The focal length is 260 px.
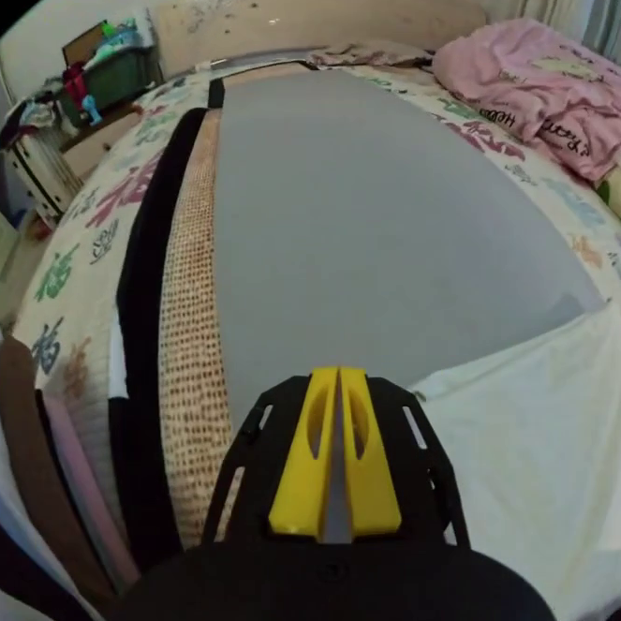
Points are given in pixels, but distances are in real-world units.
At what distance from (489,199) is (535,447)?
0.384m

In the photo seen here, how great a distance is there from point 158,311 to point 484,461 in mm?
370

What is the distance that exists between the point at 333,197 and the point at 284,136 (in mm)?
266

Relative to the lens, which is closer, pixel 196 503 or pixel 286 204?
pixel 196 503

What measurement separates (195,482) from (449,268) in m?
0.346

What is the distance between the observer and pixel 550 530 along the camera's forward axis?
119 mm

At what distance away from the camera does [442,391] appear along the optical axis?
0.200 m

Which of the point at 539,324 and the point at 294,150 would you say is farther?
the point at 294,150

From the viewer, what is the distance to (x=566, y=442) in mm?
162

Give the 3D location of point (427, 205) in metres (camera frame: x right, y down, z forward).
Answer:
(0.161, -0.156, 0.343)

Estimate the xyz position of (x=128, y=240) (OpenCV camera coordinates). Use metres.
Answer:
(-0.280, -0.120, 0.355)

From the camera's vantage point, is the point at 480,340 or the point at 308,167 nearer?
the point at 480,340

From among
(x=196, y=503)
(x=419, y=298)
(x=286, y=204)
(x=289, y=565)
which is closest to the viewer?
(x=289, y=565)

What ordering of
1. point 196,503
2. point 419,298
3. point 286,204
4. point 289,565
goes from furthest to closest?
1. point 286,204
2. point 419,298
3. point 196,503
4. point 289,565

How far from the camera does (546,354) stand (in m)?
0.214

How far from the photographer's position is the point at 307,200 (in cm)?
36.1

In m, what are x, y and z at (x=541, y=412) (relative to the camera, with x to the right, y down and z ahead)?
(0.229, 0.090, 0.182)

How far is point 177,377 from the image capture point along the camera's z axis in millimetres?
243

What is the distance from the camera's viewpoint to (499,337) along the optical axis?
228 mm

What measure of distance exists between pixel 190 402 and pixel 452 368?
0.820 feet

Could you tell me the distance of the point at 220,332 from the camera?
10.39 inches

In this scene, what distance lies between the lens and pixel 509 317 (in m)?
0.241

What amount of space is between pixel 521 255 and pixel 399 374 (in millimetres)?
267
